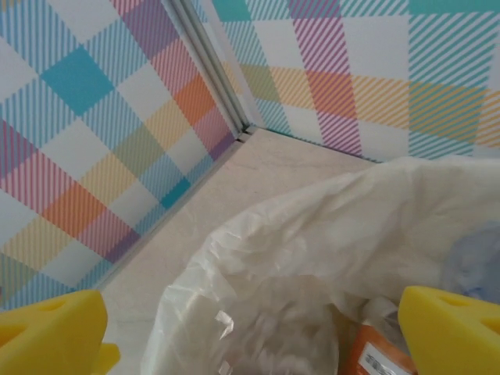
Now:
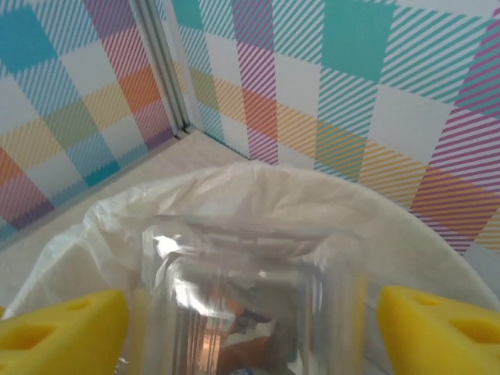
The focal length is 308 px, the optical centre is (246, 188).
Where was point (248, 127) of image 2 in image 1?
[318, 112]
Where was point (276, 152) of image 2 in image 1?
[357, 132]
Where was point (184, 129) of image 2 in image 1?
[245, 130]
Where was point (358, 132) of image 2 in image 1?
[472, 83]
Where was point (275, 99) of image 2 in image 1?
[349, 72]
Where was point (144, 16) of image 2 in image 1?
[185, 24]
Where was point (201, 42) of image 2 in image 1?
[251, 33]
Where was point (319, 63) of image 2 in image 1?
[407, 12]
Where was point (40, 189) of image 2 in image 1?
[124, 220]
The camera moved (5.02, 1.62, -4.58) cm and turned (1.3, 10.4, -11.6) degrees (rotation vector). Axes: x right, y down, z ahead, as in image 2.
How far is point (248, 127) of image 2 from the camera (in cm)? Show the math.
Match in image 1: (318, 112)
Lens distortion: small
Without the rotation = (318, 112) rotated by (-1.3, -10.4, 11.6) degrees = (274, 131)
Shift in x = 274 - 248 = 26 px
Pixels from centre = 274 - 246 = 28 px
Depth = (focal length · move right - pixels from centre · move ahead) / shift = (308 · 5.02 - 28 · (-4.58)) / 26 = (1546.16 - (-128.24)) / 26 = 1674.4 / 26 = 64.4 cm
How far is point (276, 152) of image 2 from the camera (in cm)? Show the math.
Match in image 1: (357, 132)
Lens distortion: small
Without the rotation = (357, 132) rotated by (-1.3, -10.4, 11.6) degrees = (305, 158)
Shift in x = 305 - 276 = 29 px
Pixels from centre = 305 - 246 = 59 px
Depth = (focal length · move right - pixels from centre · move ahead) / shift = (308 · 5.02 - 59 · (-4.58)) / 29 = (1546.16 - (-270.22)) / 29 = 1816.38 / 29 = 62.6 cm
